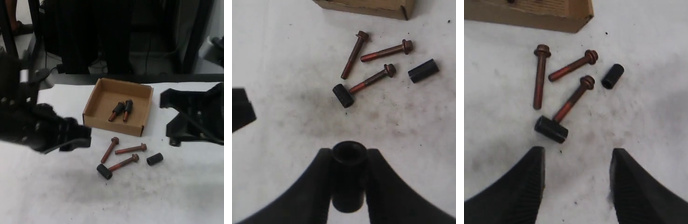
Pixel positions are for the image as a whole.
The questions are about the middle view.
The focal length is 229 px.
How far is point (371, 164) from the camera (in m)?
0.100
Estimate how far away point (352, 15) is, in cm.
35.0
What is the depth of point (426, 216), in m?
0.064
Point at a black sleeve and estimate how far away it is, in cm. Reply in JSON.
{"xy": [349, 179], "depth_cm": 10.6}
